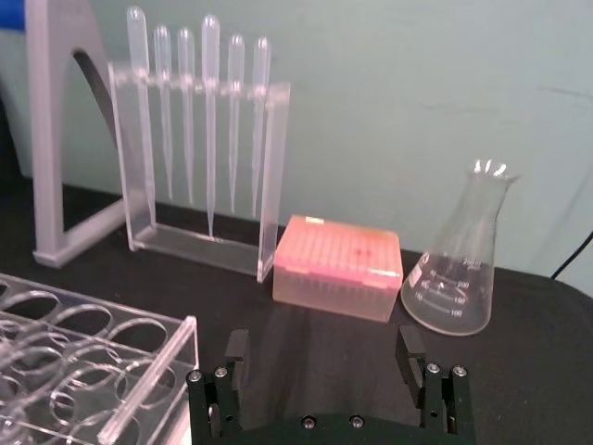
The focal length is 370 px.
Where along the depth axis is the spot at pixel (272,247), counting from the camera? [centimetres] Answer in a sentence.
The camera is separated from the spot at pixel (272,247) by 40 cm.
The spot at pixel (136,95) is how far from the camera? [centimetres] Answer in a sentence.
From where the picture was taken, the spot at pixel (136,95) is about 34 cm away.
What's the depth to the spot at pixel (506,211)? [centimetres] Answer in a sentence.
Judging by eye, the spot at pixel (506,211) is 72 cm from the camera.
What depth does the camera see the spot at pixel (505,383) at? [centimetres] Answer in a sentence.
Seen from the camera, the spot at pixel (505,383) lies at a depth of 31 cm.
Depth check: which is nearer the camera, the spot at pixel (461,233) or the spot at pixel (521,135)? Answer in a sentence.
Of the spot at pixel (461,233) and the spot at pixel (521,135), the one in front from the camera's view is the spot at pixel (461,233).
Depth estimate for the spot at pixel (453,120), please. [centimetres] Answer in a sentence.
From the lens, the spot at pixel (453,120) is about 66 cm away.
